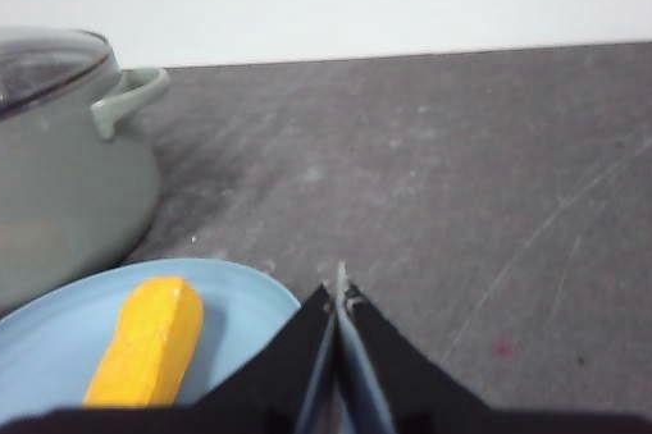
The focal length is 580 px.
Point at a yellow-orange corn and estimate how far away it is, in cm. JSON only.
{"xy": [150, 345], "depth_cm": 27.6}
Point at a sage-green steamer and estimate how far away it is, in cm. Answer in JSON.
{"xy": [22, 174], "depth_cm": 32.0}
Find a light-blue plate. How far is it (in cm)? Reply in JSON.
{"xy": [35, 347], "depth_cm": 32.7}
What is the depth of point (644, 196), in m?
0.399
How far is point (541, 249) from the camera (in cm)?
36.4
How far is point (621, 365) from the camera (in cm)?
27.8
